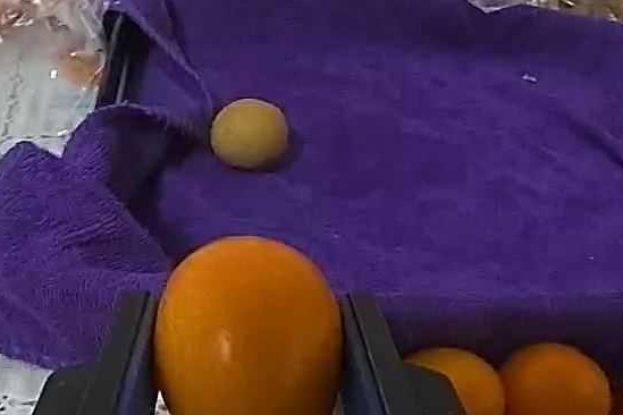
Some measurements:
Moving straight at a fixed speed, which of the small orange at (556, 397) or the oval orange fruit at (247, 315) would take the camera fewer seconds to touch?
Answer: the oval orange fruit
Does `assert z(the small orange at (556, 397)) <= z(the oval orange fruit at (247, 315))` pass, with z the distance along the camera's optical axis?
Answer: no
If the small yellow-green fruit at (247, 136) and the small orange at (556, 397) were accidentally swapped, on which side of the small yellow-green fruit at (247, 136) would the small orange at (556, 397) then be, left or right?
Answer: left
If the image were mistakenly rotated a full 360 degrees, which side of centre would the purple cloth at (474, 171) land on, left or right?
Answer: right
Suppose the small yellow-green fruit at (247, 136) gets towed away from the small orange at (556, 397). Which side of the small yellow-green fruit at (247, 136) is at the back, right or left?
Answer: right
